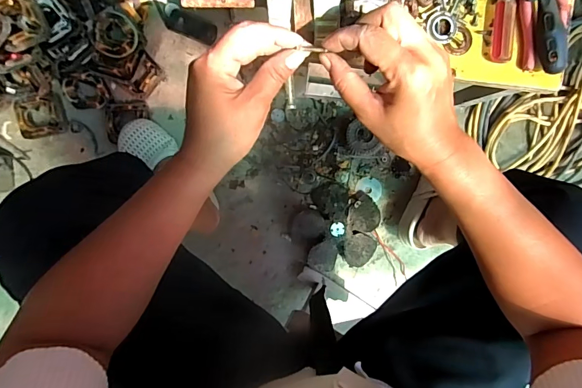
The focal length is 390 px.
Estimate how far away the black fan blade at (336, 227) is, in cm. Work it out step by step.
Opposite edges: (327, 181), (327, 274)
Real size ≈ 20.6 cm
Size in the image = 274 − 181 = 93 px
Depth = focal length × real size / size in the image = 390 × 20.6 / 93 = 86.4 cm
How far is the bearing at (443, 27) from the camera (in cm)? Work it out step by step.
Opposite edges: (430, 16), (453, 37)
Real size ≈ 3.4 cm
Size in the image = √((453 − 430)² + (37 − 16)²) = 31 px
Depth = focal length × real size / size in the image = 390 × 3.4 / 31 = 42.8 cm
